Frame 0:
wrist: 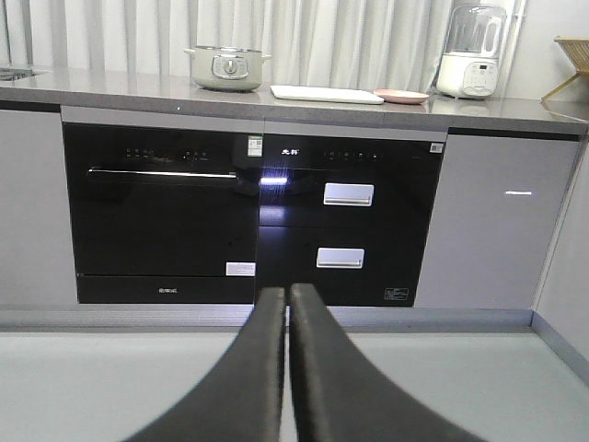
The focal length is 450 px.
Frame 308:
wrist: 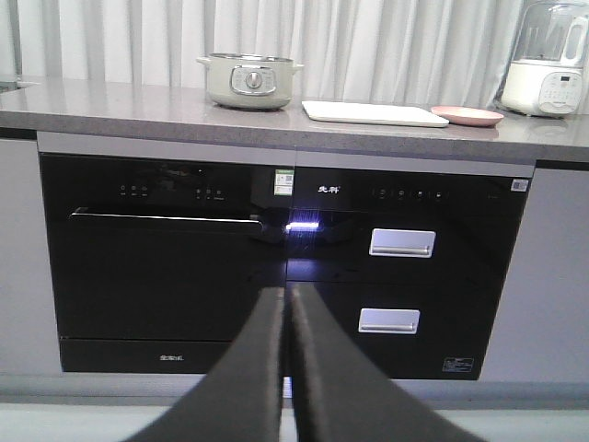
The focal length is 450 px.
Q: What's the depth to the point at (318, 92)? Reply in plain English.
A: The z-distance from the camera to the point at (318, 92) is 1.67 m.
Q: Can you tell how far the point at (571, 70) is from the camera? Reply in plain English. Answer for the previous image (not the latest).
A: The point at (571, 70) sits 2.04 m from the camera.
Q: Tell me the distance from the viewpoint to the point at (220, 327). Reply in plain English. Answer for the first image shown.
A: The point at (220, 327) sits 1.62 m from the camera.
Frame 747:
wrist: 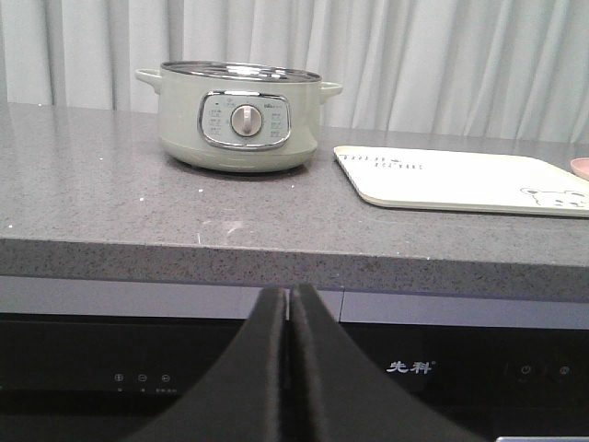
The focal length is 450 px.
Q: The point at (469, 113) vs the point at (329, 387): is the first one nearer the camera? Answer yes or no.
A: no
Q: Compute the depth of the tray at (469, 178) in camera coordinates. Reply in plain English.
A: The distance from the camera to the tray at (469, 178) is 0.70 m.
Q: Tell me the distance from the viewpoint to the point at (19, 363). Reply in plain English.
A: The point at (19, 363) appears at a camera distance of 0.47 m.
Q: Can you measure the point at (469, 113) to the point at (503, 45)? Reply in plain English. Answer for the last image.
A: The segment joining the point at (469, 113) and the point at (503, 45) has a length of 0.16 m.
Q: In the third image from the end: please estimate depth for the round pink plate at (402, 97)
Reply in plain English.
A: Relative to the camera, the round pink plate at (402, 97) sits at a depth of 1.55 m.
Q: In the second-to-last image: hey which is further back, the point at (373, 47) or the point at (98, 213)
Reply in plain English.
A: Of the point at (373, 47) and the point at (98, 213), the one sitting further away is the point at (373, 47).
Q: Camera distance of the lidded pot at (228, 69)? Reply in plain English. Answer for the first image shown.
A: Seen from the camera, the lidded pot at (228, 69) lies at a depth of 1.48 m.
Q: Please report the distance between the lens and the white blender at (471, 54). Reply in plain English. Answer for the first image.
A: Measured from the camera, the white blender at (471, 54) is 1.80 m away.
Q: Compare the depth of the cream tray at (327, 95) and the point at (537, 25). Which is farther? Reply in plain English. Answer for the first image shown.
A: Between the cream tray at (327, 95) and the point at (537, 25), the object deeper in the scene is the point at (537, 25).
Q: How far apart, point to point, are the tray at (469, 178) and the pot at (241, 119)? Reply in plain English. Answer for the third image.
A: The distance of the tray at (469, 178) from the pot at (241, 119) is about 0.37 m.
